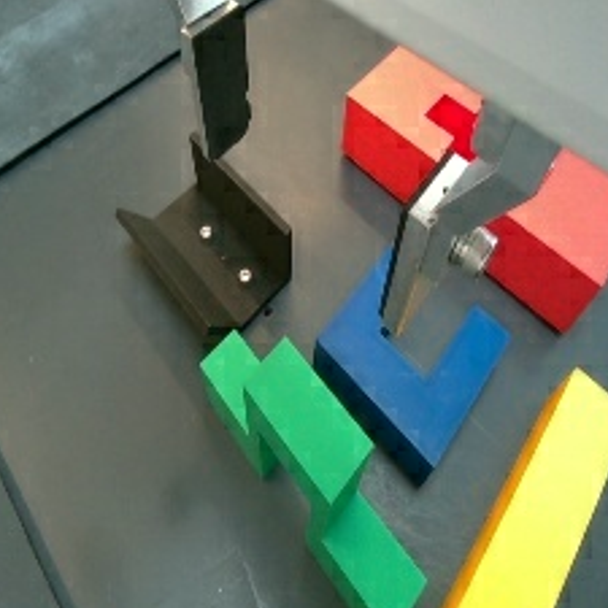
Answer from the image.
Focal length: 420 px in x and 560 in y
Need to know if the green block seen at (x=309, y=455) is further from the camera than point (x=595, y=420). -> no
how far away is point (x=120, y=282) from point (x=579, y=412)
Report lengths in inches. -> Just about 14 inches.
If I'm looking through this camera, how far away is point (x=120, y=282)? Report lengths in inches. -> About 14 inches.
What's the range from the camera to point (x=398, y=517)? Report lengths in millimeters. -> That's 280 millimeters.
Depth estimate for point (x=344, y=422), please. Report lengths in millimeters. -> Its depth is about 202 millimeters.
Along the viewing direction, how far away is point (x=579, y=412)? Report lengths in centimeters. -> Maybe 28 centimeters.
